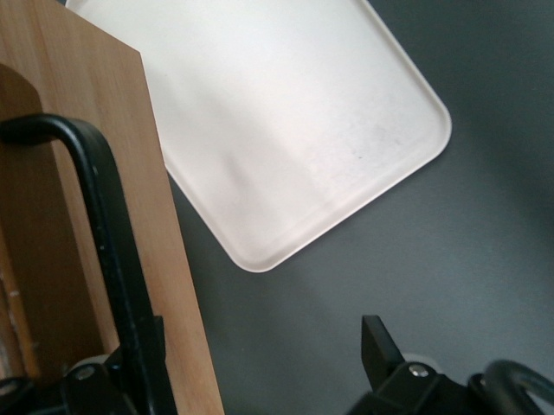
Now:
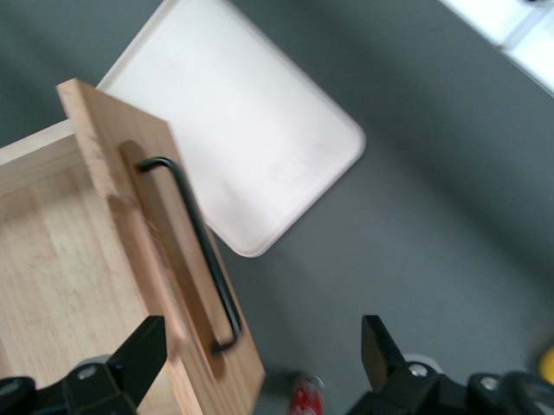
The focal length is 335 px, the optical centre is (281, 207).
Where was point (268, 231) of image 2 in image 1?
[283, 241]
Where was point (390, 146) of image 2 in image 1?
[487, 147]
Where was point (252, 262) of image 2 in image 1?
[255, 279]
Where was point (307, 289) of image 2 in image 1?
[326, 328]
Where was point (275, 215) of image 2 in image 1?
[297, 221]
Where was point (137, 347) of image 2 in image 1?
on the gripper
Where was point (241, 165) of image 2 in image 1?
[259, 141]
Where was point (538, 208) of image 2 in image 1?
out of view
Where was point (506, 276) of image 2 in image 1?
out of view
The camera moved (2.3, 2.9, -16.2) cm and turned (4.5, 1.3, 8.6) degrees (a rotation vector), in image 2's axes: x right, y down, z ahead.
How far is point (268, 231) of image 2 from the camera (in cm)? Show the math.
Same point in image 1: (283, 241)
Lens distortion: small
With the camera's turn undone = (283, 241) rotated by (-4.5, -1.3, -8.6) degrees = (283, 268)
Disparity in y = 268 - 231 = 37 px
Pixels from centre = 268 - 207 = 61 px
Depth = (focal length * move down - pixels from centre * move ahead) / disparity = (335 * 2.9 - 61 * (-16.2)) / 37 = (971.5 - (-988.2)) / 37 = 1959.7 / 37 = 53.0 cm
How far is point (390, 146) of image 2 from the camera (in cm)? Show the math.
Same point in image 1: (487, 147)
Lens distortion: small
With the camera's turn undone = (487, 147) rotated by (-4.5, -1.3, -8.6) degrees = (465, 146)
Disparity in x = 465 - 390 = 75 px
Pixels from centre = 465 - 281 = 184 px
Depth = (focal length * move right - pixels from centre * move ahead) / disparity = (335 * 2.3 - 184 * (-16.2)) / 75 = (770.5 - (-2980.8)) / 75 = 3751.3 / 75 = 50.0 cm
